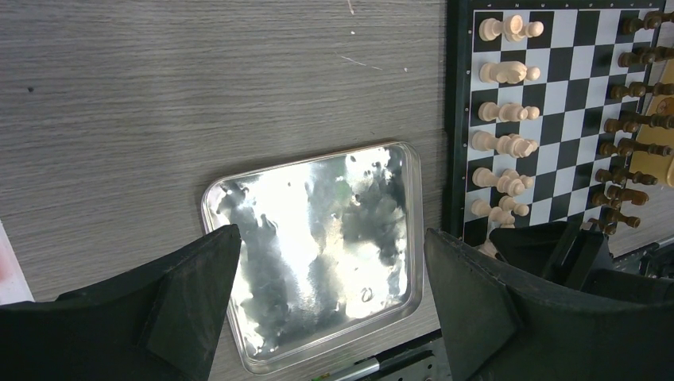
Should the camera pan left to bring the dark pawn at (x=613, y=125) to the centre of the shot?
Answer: No
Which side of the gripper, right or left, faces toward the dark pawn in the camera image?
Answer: Right
